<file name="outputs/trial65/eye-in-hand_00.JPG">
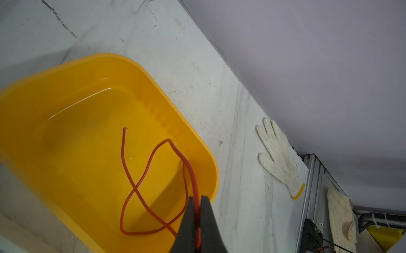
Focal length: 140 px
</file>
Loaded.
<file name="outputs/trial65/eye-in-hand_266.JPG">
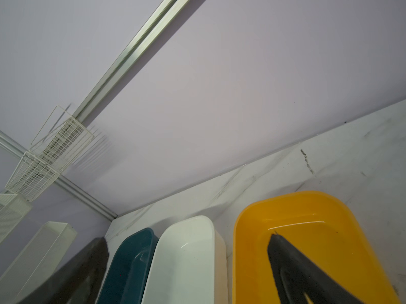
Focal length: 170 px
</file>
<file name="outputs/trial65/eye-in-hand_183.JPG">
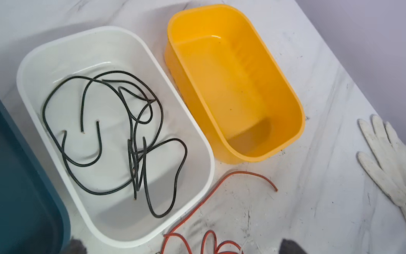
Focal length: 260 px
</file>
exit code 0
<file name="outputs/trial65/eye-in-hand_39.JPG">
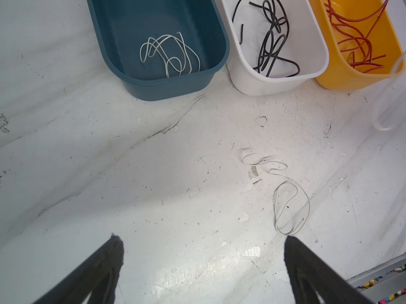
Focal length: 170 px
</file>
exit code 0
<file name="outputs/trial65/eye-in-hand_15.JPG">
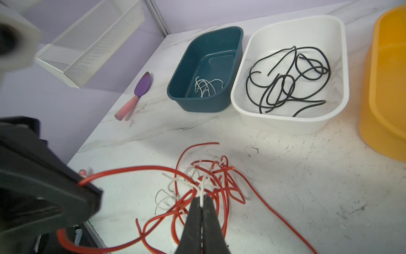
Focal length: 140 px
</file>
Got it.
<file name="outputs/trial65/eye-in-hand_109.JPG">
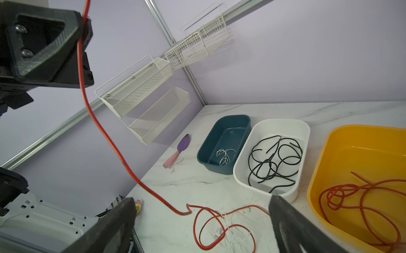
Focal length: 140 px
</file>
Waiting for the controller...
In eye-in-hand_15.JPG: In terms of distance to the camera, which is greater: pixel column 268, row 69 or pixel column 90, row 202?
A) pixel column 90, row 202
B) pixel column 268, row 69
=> B
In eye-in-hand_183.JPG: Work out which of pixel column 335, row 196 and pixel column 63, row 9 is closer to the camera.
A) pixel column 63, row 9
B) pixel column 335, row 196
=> A
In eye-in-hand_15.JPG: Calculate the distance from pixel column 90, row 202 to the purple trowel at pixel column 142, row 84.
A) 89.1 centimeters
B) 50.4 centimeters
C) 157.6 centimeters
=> B
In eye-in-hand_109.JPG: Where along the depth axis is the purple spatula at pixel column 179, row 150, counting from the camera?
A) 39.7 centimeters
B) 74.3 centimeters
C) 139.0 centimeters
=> B
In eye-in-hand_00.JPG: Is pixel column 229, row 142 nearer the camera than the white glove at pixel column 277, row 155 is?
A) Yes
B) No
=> A
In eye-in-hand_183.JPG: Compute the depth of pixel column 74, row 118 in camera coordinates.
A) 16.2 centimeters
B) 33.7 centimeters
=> B
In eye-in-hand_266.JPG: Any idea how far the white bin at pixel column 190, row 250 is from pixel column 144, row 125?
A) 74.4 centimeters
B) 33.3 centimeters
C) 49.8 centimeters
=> B
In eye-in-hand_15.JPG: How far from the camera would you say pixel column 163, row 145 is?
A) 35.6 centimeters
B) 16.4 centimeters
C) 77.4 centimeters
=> A
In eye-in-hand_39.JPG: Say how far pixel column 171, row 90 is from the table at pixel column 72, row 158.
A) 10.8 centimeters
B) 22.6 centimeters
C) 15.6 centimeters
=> C
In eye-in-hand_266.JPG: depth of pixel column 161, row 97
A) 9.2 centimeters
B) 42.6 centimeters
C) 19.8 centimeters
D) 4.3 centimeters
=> B
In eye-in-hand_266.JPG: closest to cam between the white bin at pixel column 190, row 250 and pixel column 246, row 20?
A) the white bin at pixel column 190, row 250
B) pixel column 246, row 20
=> B
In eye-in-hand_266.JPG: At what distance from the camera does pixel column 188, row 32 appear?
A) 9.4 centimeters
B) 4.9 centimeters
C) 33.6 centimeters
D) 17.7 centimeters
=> C
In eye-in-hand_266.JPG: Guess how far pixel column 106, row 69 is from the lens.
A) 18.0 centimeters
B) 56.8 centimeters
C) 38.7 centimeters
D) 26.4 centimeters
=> C
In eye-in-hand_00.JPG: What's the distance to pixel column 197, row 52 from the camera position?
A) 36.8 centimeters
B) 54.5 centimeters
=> A
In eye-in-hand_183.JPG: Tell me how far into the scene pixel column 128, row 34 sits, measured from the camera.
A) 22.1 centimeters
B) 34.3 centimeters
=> B
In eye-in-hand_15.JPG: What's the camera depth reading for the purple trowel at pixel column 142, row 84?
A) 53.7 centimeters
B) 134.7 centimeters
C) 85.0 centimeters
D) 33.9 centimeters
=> A
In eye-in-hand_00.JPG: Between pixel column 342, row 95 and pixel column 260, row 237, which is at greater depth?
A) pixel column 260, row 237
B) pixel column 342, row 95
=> B
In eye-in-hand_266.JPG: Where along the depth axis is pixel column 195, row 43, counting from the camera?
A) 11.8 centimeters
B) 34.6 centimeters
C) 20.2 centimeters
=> B
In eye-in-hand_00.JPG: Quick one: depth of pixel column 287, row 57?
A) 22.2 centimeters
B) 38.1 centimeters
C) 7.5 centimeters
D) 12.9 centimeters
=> B
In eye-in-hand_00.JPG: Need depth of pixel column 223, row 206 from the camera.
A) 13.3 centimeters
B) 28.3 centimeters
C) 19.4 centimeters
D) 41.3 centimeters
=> B
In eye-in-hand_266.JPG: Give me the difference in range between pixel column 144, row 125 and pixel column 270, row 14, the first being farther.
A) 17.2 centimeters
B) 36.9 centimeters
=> A
